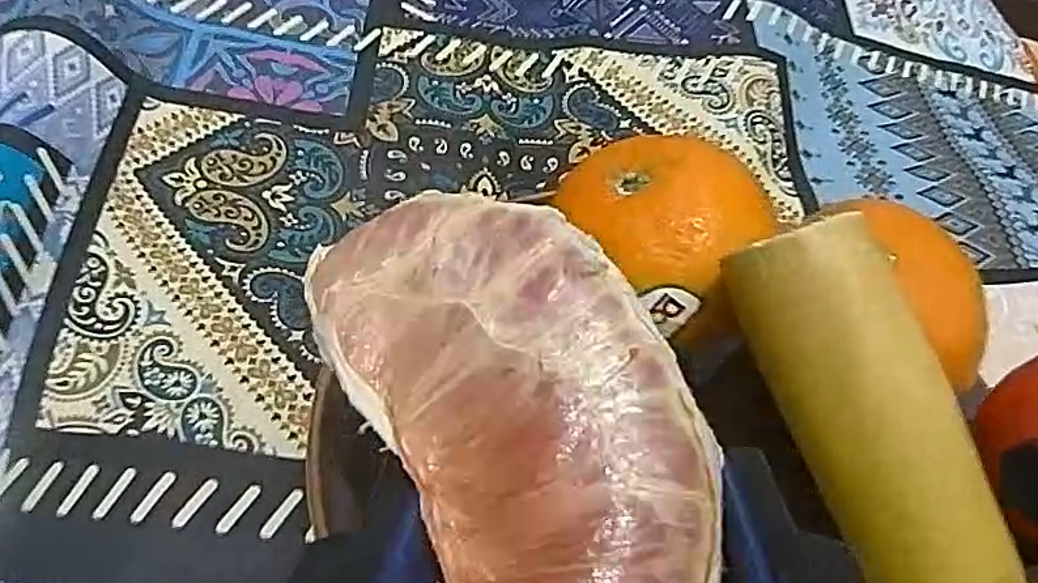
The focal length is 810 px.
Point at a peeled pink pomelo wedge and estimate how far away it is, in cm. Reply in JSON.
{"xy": [548, 535], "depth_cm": 10.0}
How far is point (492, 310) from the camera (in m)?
0.114
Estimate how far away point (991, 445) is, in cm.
17.1
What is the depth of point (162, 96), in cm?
23.3
